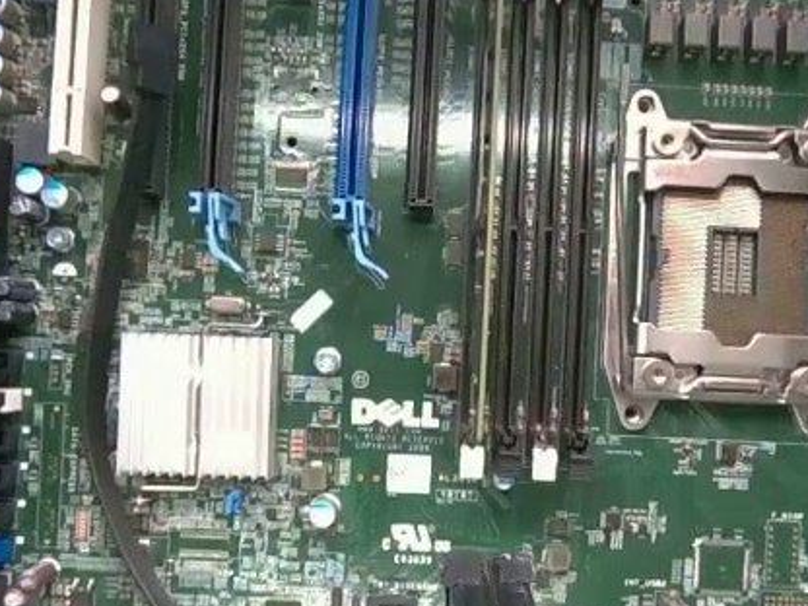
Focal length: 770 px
Horizontally in the photo, is the path from the open processor socket to the thin pale-green strip to the right or to the left?
Answer:
left
Relative to the thin pale-green strip, which way is the silver heatsink in the photo: right or left?
Answer:
left
If the robot picked up the thin pale-green strip and carried it over to the silver heatsink, would it move up or down in the image?
Answer:
down
Suppose the fingers open to 20 mm. Is the silver heatsink too wide to slip between them? True or false?
Answer:
True
